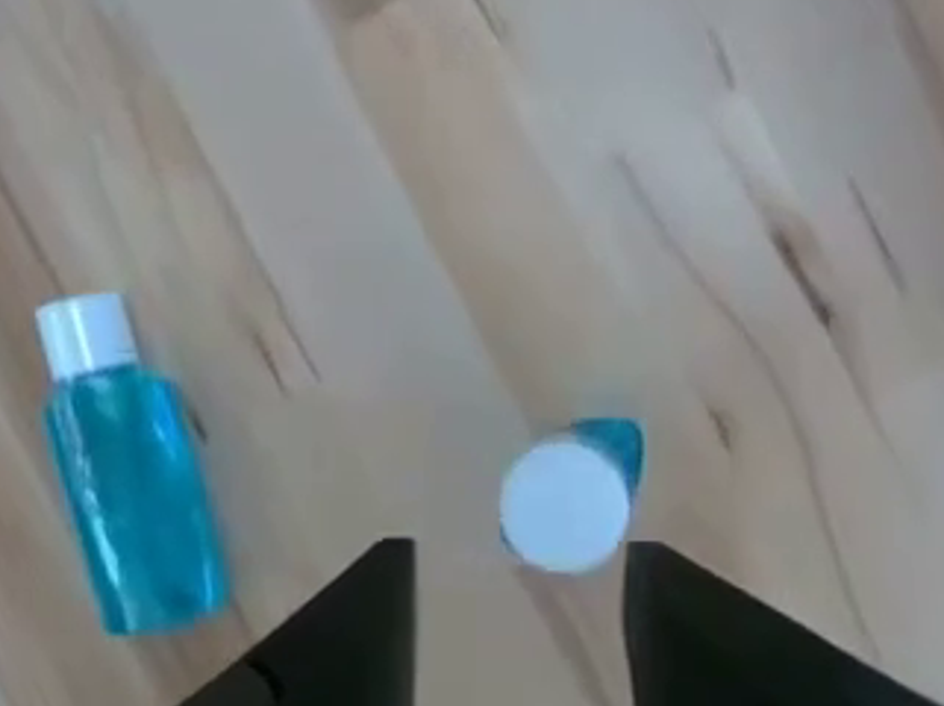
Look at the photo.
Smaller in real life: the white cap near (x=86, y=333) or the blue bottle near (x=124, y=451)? The white cap
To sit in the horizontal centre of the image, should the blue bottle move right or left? Right
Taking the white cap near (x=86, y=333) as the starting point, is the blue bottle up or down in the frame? Down
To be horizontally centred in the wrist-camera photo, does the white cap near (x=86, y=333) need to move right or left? Right
